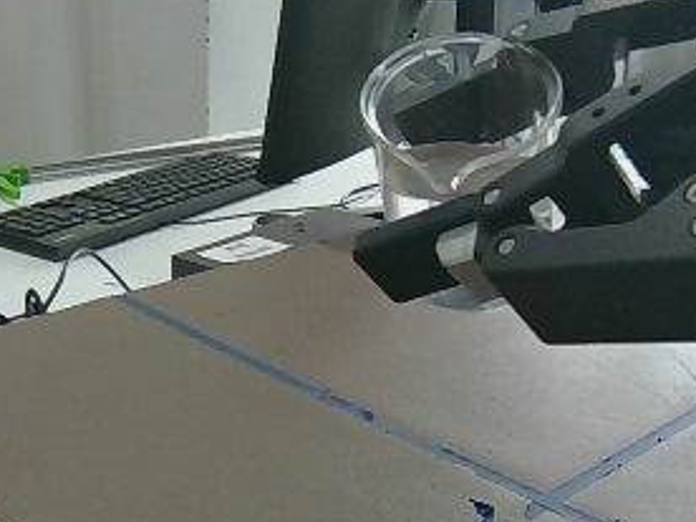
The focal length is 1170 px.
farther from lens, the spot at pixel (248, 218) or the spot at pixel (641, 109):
the spot at pixel (248, 218)
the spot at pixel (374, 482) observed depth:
63.4 centimeters
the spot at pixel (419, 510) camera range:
60.7 centimeters
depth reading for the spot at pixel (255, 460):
65.4 centimeters
